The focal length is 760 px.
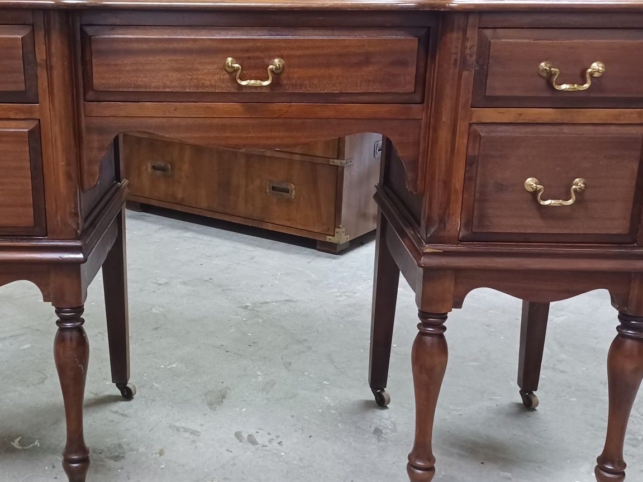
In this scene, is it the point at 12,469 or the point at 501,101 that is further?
the point at 12,469

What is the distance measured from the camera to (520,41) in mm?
1150

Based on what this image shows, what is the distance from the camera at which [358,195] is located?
9.90 ft

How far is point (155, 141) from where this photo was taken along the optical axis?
332cm

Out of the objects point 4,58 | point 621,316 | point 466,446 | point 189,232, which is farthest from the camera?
point 189,232

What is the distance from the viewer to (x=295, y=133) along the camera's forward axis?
1.20 meters

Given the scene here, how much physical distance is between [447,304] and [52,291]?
64 centimetres

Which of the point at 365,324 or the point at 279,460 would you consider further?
the point at 365,324

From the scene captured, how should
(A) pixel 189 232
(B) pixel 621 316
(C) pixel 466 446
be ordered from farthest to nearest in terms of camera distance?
(A) pixel 189 232, (C) pixel 466 446, (B) pixel 621 316

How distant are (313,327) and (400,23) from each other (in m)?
1.22

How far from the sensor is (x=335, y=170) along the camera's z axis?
9.54 feet

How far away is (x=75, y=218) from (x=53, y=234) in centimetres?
4

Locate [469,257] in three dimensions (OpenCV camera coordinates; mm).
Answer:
(230, 26, 1243)

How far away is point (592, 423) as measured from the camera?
1781mm

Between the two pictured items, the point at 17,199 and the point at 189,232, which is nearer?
the point at 17,199

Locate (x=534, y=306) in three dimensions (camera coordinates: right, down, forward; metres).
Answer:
(0.46, 0.14, 1.75)

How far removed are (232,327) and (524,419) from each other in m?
0.83

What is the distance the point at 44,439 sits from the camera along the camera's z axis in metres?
1.56

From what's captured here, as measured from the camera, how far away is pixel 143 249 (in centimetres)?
289

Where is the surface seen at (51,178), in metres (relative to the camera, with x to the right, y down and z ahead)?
(-0.42, -0.10, 1.14)

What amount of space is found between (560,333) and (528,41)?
131 cm

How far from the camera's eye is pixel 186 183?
3273 millimetres

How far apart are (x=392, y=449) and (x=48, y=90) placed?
3.28 feet
